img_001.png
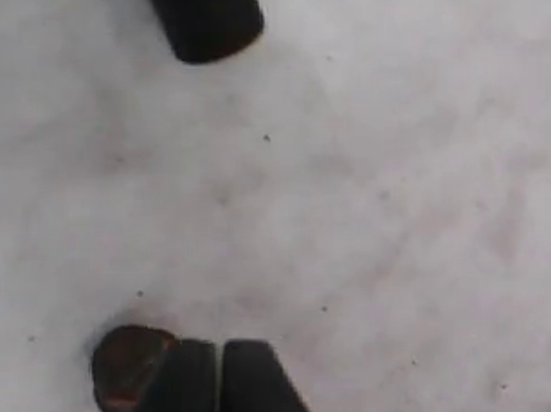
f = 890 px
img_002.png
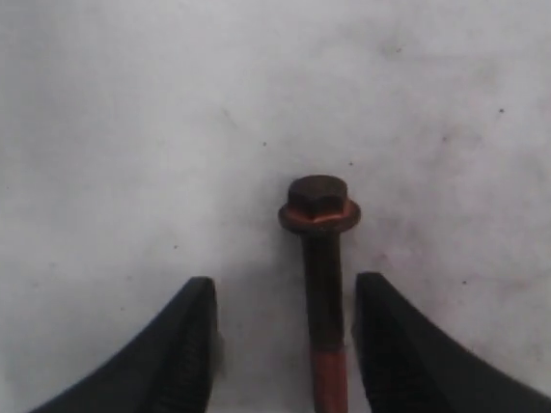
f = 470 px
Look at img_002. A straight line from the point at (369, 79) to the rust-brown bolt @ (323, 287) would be 0.055 m long.
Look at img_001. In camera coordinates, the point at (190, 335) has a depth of 0.193 m.
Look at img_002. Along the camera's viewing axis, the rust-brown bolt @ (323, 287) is 0.123 m out.
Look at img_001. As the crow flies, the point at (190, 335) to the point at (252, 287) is 0.017 m.
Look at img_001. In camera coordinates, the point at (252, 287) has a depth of 0.196 m.
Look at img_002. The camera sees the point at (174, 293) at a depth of 0.135 m.
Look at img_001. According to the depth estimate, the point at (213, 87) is 0.170 m from the camera.
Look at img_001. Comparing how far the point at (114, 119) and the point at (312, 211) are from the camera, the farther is the point at (312, 211).
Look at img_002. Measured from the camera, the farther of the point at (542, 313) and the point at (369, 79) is the point at (542, 313).
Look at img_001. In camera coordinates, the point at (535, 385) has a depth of 0.261 m.
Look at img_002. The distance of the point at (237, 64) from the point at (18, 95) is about 0.054 m.
